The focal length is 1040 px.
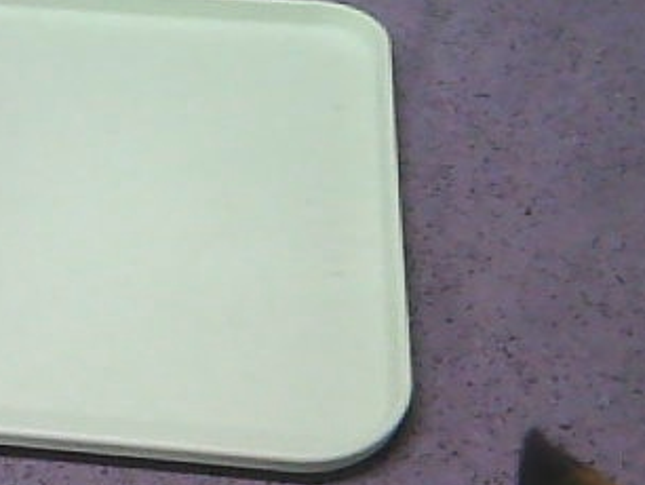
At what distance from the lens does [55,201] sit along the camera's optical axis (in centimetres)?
38.3

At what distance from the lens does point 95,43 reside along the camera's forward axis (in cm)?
46.6

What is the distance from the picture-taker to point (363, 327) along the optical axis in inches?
13.86

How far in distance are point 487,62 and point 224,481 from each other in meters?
0.26

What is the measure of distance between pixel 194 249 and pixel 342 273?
5.3 centimetres

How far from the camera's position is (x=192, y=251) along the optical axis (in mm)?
371

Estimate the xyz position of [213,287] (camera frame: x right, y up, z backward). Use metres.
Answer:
(-0.037, -0.016, -0.359)

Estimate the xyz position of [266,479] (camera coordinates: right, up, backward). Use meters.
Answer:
(-0.016, -0.070, -0.305)

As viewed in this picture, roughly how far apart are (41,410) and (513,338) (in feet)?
0.52

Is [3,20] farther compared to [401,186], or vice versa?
[3,20]

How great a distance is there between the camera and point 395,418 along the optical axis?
1.014ft

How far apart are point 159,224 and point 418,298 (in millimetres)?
97

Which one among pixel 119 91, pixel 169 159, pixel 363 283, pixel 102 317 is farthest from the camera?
pixel 119 91

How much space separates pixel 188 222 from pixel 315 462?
0.395 feet

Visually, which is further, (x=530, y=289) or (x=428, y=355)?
(x=530, y=289)

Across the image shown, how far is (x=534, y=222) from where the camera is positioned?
40.6cm

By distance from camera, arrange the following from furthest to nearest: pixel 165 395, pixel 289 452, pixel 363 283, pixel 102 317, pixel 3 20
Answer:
pixel 3 20
pixel 363 283
pixel 102 317
pixel 165 395
pixel 289 452

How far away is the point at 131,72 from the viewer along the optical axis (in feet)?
1.48

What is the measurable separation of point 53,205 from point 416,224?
0.448 feet

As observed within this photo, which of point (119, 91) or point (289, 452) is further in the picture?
point (119, 91)

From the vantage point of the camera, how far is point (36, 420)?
307mm

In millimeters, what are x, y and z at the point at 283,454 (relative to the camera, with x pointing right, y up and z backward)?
(-11, -60, -296)

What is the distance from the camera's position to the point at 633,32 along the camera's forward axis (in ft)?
1.70
